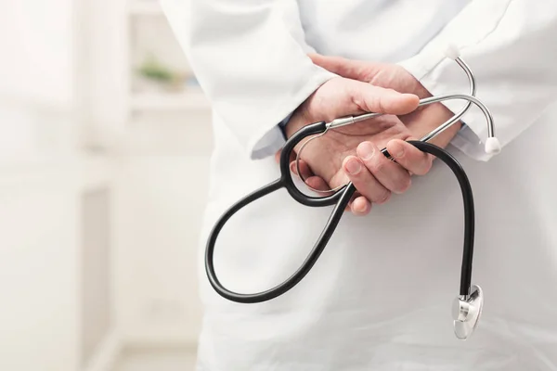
Q: I'm curious how long the stethoscope chest piece is. Measure in centimeters.
A: The physical length of the stethoscope chest piece comes to roughly 4.7 cm.
Q: Give me the depth of the stethoscope chest piece. Measure in centimeters.
A: From the lens, the stethoscope chest piece is about 73.0 cm away.
Q: What's the distance to the silver stethoscope stem at column 434, row 100 from the camera position in centimeters?
A: The distance between the camera and the silver stethoscope stem at column 434, row 100 comes out to 76.3 cm.
